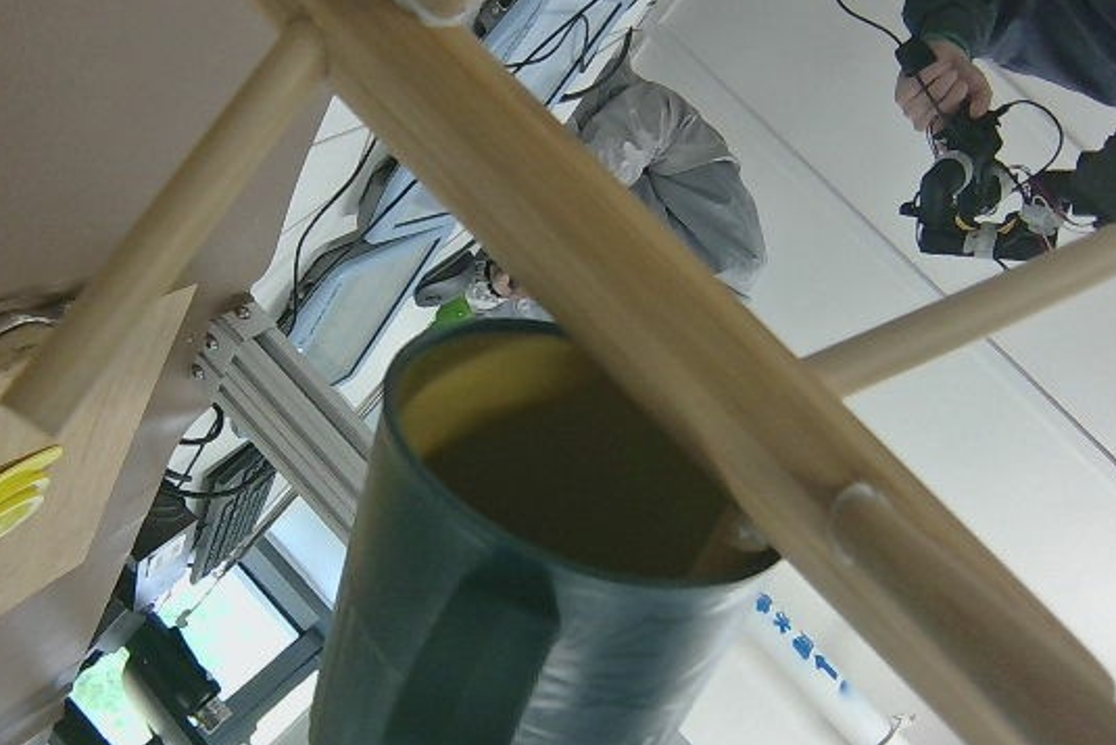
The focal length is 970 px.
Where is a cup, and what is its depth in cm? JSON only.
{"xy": [539, 610], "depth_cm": 14.8}
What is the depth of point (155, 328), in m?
0.486
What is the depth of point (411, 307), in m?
1.328
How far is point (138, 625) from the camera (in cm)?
137.4
